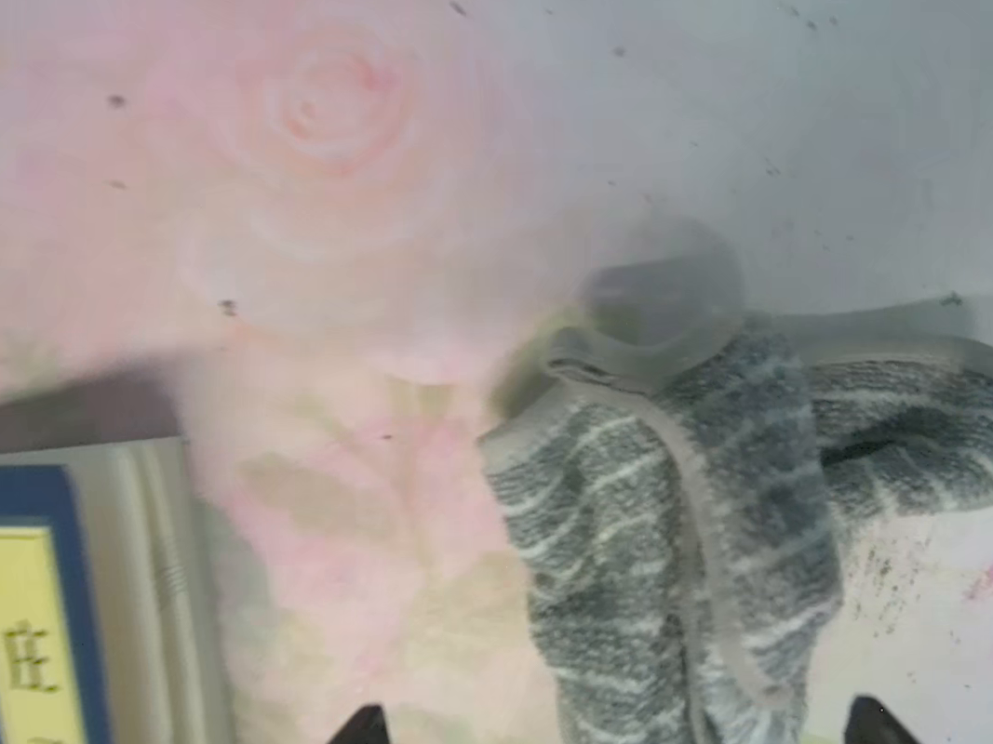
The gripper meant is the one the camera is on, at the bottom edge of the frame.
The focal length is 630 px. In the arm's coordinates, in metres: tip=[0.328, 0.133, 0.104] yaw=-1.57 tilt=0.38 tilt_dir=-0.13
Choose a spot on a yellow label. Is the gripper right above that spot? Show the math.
Yellow label: pixel (6, 552)
Spot straight below the gripper: (596, 531)
Offset right in the picture: about -0.146 m
Offset up in the picture: about 0.001 m
Picture right, in the arm's axes = (cos(yaw), sin(yaw)) = (cos(-1.57), sin(-1.57)) = (0.001, -1.000)
Picture up, in the arm's axes = (-sin(yaw), cos(yaw)) = (1.000, 0.001)
Move = offset right * picture right + offset up * picture up = -0.146 * (0.001, -1.000) + 0.001 * (1.000, 0.001) = (0.001, 0.146) m
Goal = tip + move = (0.328, 0.133) + (0.001, 0.146) = (0.329, 0.279) m
Distance to move = sqrt(0.001^2 + 0.146^2) = 0.146 m
Lined up (within 0.02 m)? 0.146 >= 0.02, so no
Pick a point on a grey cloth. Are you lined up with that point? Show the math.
Grey cloth: pixel (689, 479)
Spot straight below the gripper: (596, 531)
Offset right in the picture: about 0.021 m
Offset up in the picture: about 0.020 m
Picture right, in the arm's axes = (cos(yaw), sin(yaw)) = (cos(-1.57), sin(-1.57)) = (0.001, -1.000)
Picture up, in the arm's axes = (-sin(yaw), cos(yaw)) = (1.000, 0.001)
Move = offset right * picture right + offset up * picture up = 0.021 * (0.001, -1.000) + 0.020 * (1.000, 0.001) = (0.020, -0.021) m
Goal = tip + move = (0.328, 0.133) + (0.020, -0.021) = (0.348, 0.112) m
Distance to move = sqrt(0.020^2 + (-0.021)^2) = 0.029 m
Lined up (within 0.02 m)? 0.029 >= 0.02, so no
